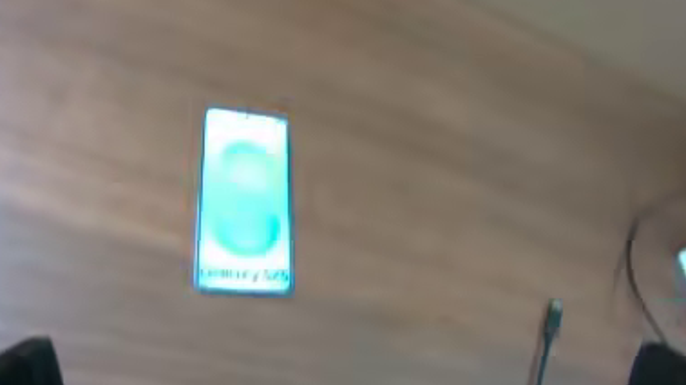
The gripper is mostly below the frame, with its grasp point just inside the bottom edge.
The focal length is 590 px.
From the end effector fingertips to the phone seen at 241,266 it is 13 inches.
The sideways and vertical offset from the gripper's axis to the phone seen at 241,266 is 3 inches left and 7 inches down.
